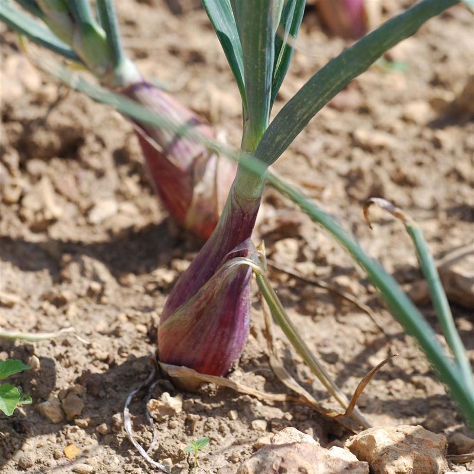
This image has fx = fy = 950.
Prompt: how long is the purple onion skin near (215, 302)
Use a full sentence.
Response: The longest visible dimension of the purple onion skin near (215, 302) is 80 millimeters.

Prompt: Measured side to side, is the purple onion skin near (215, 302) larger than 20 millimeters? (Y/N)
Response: Y

